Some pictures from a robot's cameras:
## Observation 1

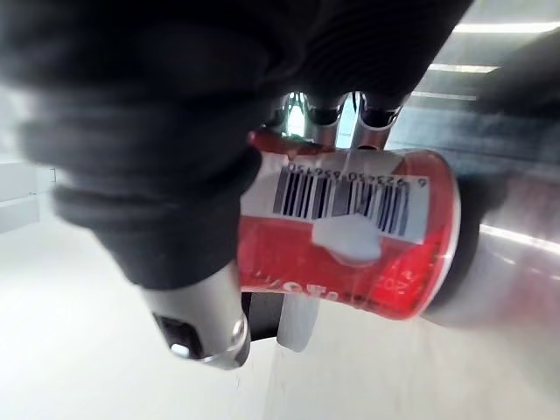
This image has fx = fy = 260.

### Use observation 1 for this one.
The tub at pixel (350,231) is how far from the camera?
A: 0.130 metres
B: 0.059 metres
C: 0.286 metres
A: 0.130 metres

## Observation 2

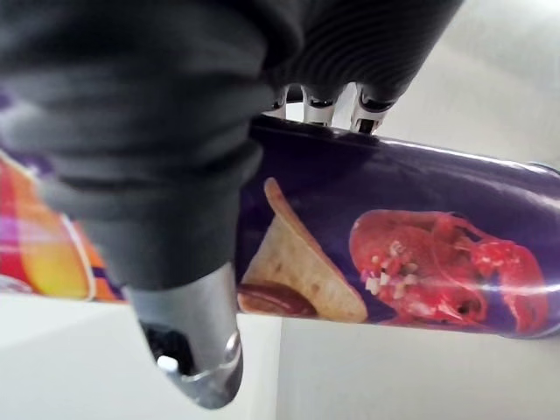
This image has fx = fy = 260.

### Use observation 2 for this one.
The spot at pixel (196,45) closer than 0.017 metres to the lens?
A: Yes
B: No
B: No

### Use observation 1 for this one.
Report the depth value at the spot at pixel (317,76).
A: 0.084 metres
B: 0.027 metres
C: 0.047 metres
A: 0.084 metres

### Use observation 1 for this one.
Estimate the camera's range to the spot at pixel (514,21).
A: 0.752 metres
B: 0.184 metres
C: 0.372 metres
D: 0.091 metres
D: 0.091 metres

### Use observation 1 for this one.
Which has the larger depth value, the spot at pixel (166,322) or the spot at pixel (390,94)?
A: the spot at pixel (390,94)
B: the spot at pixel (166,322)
A: the spot at pixel (390,94)

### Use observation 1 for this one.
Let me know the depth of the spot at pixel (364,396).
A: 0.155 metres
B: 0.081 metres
A: 0.155 metres

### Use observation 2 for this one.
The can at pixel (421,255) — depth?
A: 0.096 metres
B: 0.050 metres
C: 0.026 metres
A: 0.096 metres

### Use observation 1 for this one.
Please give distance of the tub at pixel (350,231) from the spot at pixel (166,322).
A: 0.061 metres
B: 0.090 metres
B: 0.090 metres

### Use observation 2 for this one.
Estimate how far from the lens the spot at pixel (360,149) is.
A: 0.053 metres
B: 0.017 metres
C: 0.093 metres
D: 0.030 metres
C: 0.093 metres

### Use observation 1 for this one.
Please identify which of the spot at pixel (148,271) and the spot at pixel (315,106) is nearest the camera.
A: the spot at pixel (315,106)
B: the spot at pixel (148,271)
B: the spot at pixel (148,271)

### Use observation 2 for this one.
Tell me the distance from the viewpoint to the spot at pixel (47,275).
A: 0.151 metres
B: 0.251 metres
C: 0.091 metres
C: 0.091 metres

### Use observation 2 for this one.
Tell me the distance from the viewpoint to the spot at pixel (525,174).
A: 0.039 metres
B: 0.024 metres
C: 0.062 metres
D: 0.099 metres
D: 0.099 metres

